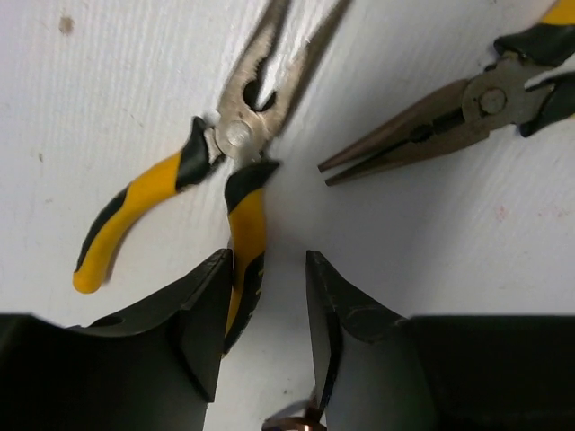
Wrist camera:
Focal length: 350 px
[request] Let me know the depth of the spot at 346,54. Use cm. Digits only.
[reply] 12.3
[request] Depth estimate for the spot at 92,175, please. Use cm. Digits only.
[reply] 15.0
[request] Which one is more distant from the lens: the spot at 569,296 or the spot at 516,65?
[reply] spot at 569,296
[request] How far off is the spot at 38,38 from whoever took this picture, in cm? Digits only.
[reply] 13.4
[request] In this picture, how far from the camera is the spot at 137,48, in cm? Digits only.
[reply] 13.1
